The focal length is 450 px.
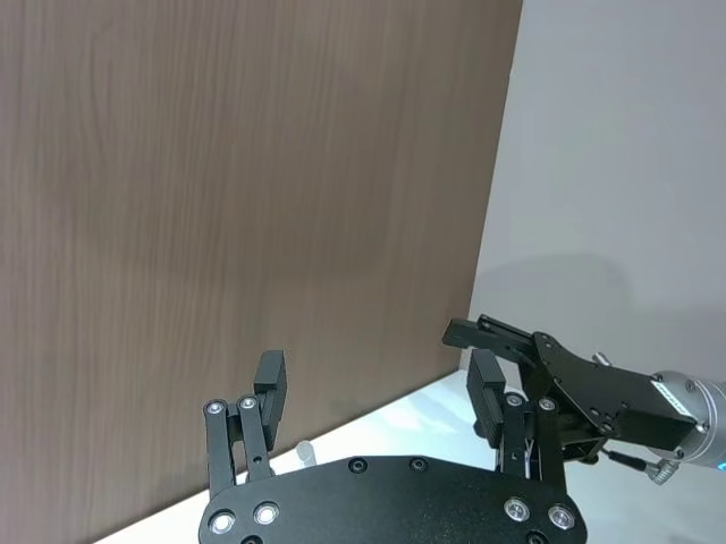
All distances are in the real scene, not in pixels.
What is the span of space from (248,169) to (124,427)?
0.774 ft

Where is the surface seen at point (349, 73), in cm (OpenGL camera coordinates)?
(-1.3, 21.0, -46.5)

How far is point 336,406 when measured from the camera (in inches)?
23.04

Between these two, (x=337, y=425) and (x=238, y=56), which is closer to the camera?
(x=238, y=56)

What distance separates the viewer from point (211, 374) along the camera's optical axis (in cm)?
41.0

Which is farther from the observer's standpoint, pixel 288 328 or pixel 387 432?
pixel 387 432

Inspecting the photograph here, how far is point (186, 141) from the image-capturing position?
0.341m

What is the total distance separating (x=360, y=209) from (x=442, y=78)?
0.234m

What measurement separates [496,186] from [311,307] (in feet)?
1.469

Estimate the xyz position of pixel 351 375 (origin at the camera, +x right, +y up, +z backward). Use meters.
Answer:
(-0.014, -0.136, -0.596)

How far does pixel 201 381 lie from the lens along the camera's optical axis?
0.402 metres

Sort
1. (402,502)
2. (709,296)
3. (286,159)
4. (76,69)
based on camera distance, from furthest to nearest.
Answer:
(709,296)
(286,159)
(76,69)
(402,502)

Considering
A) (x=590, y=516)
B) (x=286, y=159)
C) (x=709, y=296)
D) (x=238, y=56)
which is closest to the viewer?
(x=238, y=56)

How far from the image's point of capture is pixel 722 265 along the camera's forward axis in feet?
1.938

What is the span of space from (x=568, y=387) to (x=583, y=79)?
58.4cm

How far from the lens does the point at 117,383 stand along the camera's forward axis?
1.112ft

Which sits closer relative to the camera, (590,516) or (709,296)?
(590,516)

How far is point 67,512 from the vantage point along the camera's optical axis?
32.9 cm

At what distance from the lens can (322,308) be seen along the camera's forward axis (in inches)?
20.40

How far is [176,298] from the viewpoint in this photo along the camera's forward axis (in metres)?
0.364

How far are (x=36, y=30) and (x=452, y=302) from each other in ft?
2.192

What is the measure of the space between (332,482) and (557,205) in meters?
0.691

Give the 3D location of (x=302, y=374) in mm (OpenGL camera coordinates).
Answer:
(-69, -116, -514)
